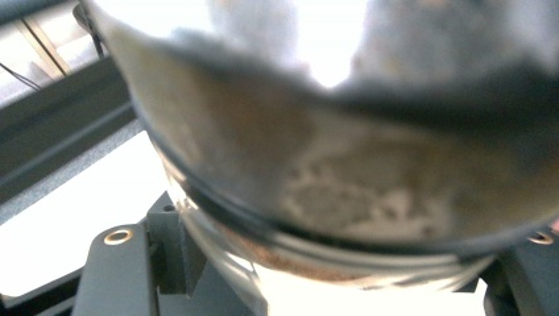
**Question:** For this image, determine the depth of pixel [52, 55]. Round it.
**Answer:** Pixel [52, 55] sits about 1.3 m away.

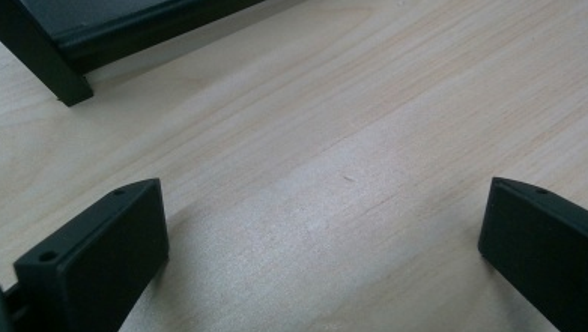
**Question:** For this image, determine the depth of the rack leg at [36, 51]. Round it.
**Answer:** The rack leg at [36, 51] sits about 0.1 m away.

